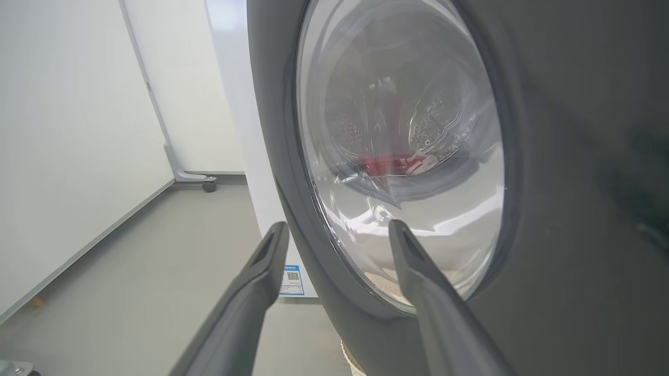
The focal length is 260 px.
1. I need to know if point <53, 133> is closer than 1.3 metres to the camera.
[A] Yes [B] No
A
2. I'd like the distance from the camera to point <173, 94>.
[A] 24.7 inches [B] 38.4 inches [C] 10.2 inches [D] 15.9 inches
B
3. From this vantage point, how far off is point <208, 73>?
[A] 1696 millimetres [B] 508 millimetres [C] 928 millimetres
C
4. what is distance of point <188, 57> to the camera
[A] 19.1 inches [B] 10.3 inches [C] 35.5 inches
C
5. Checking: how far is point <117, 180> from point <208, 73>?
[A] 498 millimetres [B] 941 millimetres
A
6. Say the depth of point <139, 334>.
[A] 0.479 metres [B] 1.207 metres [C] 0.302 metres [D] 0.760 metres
A
